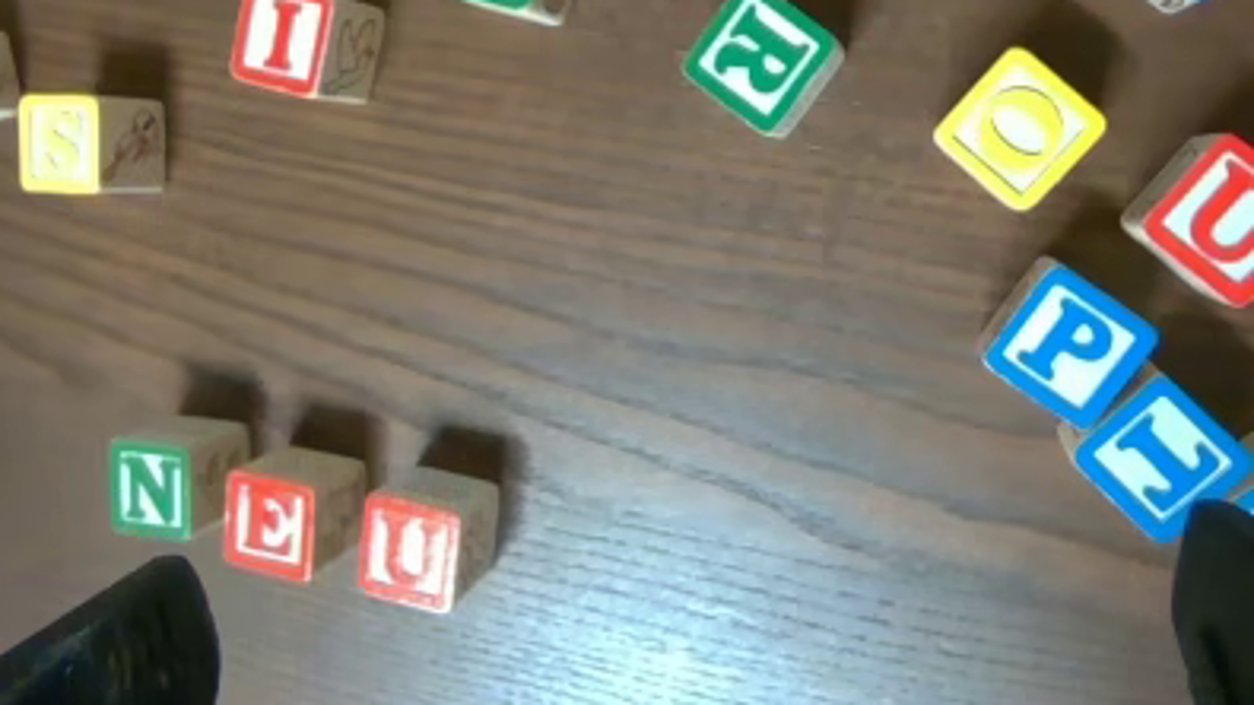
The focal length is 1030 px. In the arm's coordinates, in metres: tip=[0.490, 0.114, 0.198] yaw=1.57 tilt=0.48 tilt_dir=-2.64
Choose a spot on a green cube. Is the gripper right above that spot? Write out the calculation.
Green cube: pixel (766, 58)
Spot straight below the gripper: (838, 356)
Gap right in the image ≈ -0.016 m
Gap up in the image ≈ 0.079 m
Image right, in the arm's axes = (cos(yaw), sin(yaw)) = (cos(1.57), sin(1.57)) = (0.001, 1.000)
Image up, in the arm's axes = (-sin(yaw), cos(yaw)) = (-1.000, 0.001)
Move = gap right · image right + gap up · image up = -0.016 · (0.001, 1.000) + 0.079 · (-1.000, 0.001) = (-0.079, -0.016) m
New position = tip + move = (0.490, 0.114) + (-0.079, -0.016) = (0.411, 0.098) m
Length of the move = √((-0.079)² + (-0.016)²) = 0.081 m
Lined up (within 0.02 m)? 0.081 ≥ 0.02, so no
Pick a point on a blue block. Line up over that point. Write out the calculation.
Blue block: pixel (1160, 455)
Spot straight below the gripper: (838, 356)
Gap right in the image ≈ 0.078 m
Gap up in the image ≈ -0.017 m
Image right, in the arm's axes = (cos(yaw), sin(yaw)) = (cos(1.57), sin(1.57)) = (0.001, 1.000)
Image up, in the arm's axes = (-sin(yaw), cos(yaw)) = (-1.000, 0.001)
Move = gap right · image right + gap up · image up = 0.078 · (0.001, 1.000) + (-0.017) · (-1.000, 0.001) = (0.017, 0.078) m
New position = tip + move = (0.490, 0.114) + (0.017, 0.078) = (0.507, 0.192) m
Length of the move = √(0.017² + 0.078²) = 0.080 m
Lined up before moving (within 0.02 m)? 0.080 ≥ 0.02, so no
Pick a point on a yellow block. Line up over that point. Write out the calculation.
Yellow block: pixel (1020, 131)
Spot straight below the gripper: (838, 356)
Gap right in the image ≈ 0.046 m
Gap up in the image ≈ 0.060 m
Image right, in the arm's axes = (cos(yaw), sin(yaw)) = (cos(1.57), sin(1.57)) = (0.001, 1.000)
Image up, in the arm's axes = (-sin(yaw), cos(yaw)) = (-1.000, 0.001)
Move = gap right · image right + gap up · image up = 0.046 · (0.001, 1.000) + 0.060 · (-1.000, 0.001) = (-0.060, 0.046) m
New position = tip + move = (0.490, 0.114) + (-0.060, 0.046) = (0.430, 0.160) m
Length of the move = √((-0.060)² + 0.046²) = 0.076 m
Lined up before moving (within 0.02 m)? 0.076 ≥ 0.02, so no
